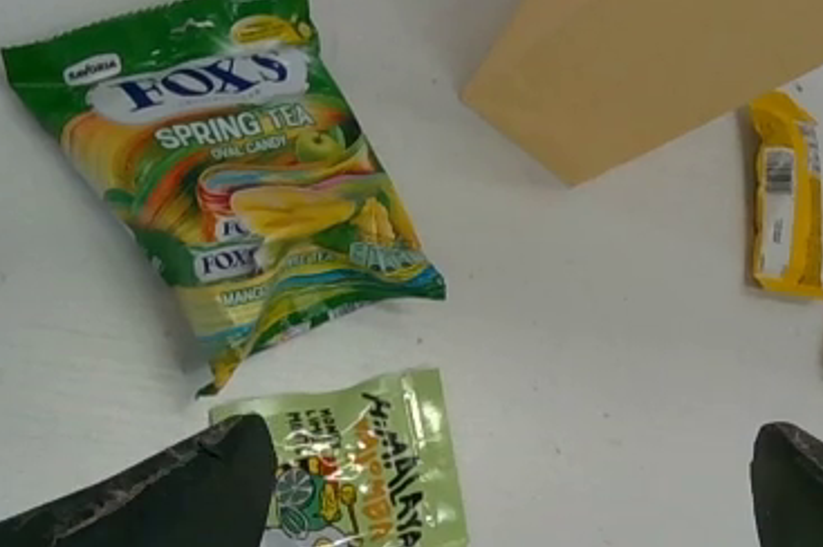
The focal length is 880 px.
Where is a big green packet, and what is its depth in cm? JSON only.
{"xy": [232, 173], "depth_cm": 35.5}
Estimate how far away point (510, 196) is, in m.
0.473
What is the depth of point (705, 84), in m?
0.388
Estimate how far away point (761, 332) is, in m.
0.560
